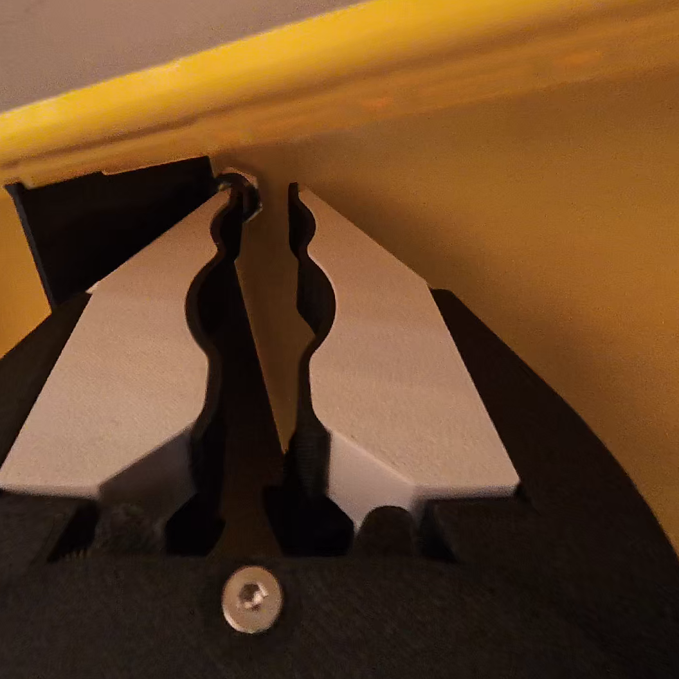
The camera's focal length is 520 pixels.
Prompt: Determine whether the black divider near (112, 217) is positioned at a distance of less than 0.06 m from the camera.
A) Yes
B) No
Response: B

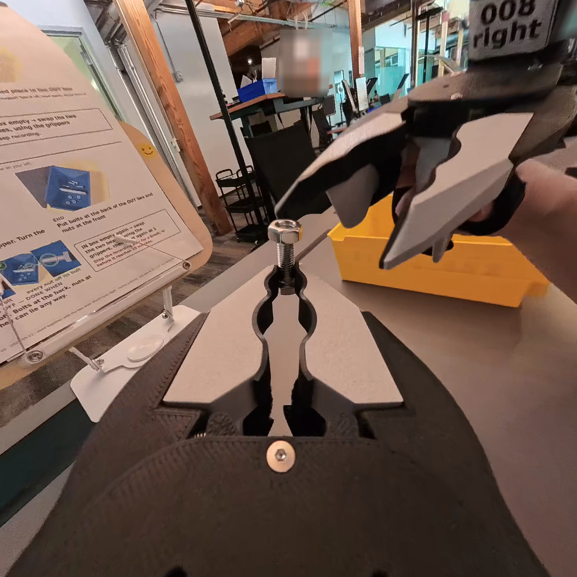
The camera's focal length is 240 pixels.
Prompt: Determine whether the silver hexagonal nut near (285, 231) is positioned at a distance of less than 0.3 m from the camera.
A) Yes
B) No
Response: A

